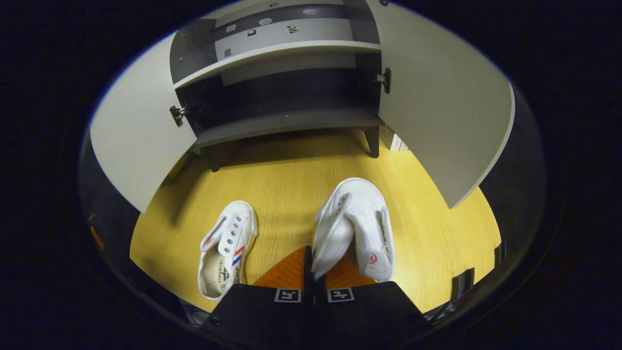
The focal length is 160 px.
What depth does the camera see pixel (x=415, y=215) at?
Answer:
Its depth is about 25.3 cm.
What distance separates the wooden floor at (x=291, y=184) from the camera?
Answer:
Depth: 34.2 cm.
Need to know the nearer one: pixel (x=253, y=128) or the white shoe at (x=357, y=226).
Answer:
Looks like the white shoe at (x=357, y=226).
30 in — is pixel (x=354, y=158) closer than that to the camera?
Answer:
Yes.
